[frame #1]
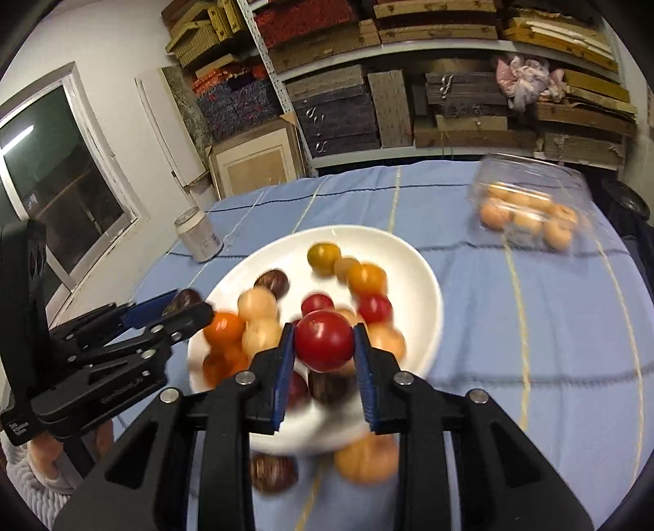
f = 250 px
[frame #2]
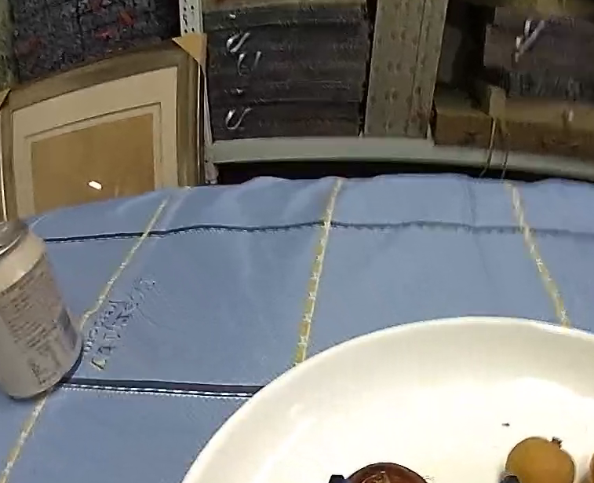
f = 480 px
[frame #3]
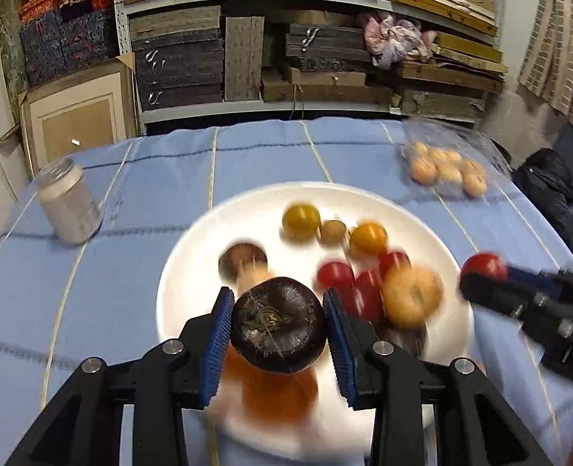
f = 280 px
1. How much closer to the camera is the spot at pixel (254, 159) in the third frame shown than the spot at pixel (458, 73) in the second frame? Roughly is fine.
855 millimeters
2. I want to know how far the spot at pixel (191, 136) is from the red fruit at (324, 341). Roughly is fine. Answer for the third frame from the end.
about 1669 millimeters
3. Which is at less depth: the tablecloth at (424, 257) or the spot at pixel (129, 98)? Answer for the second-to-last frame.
the tablecloth at (424, 257)
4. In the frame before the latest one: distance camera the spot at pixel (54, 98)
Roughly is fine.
about 1126 millimeters
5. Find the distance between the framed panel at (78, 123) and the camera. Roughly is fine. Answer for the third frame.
about 883 millimeters
